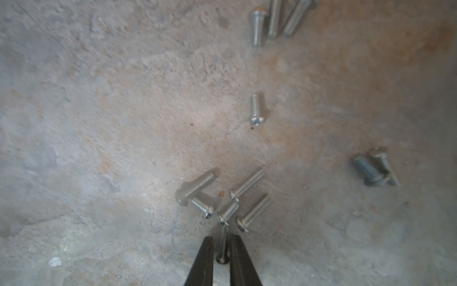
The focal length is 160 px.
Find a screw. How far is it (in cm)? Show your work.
Pixel: (243, 222)
Endpoints: (239, 228), (266, 193)
Span in the image = sqrt((266 - 239)**2 + (228 - 193)**2) = 44 px
Physical span ~ 2.4 cm
Distance = focal length * physical span / span in the image = 160 * 2.4 / 44 = 8.7 cm
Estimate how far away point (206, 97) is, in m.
0.09
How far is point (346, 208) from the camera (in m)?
0.09
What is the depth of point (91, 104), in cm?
9.0
